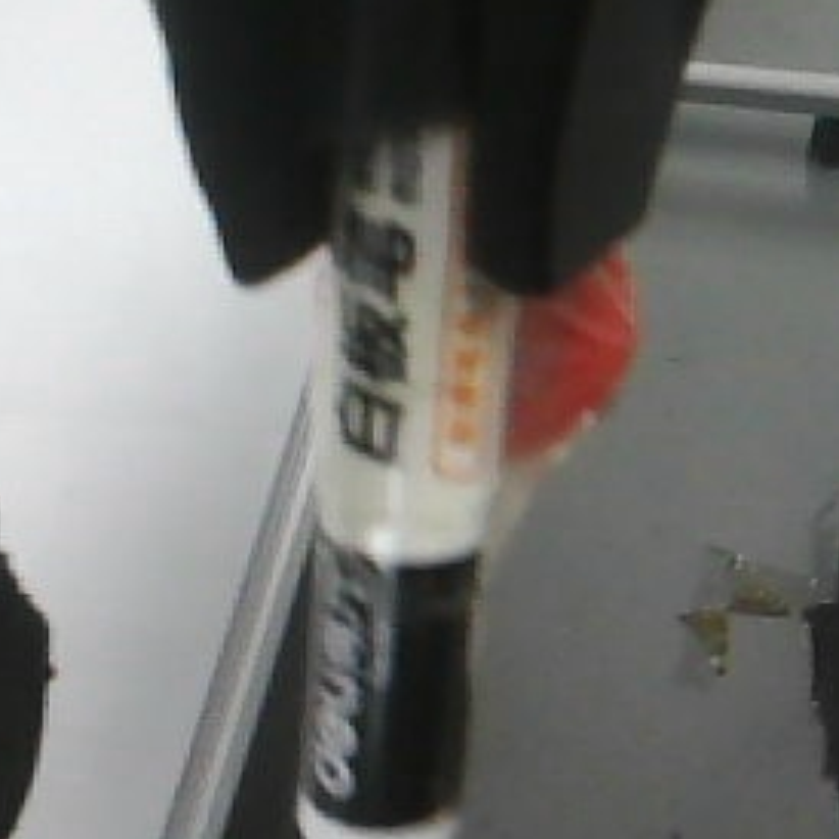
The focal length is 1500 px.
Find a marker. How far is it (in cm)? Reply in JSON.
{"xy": [411, 381], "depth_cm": 11.5}
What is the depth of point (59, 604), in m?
0.382
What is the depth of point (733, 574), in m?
1.077
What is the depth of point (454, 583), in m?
0.124
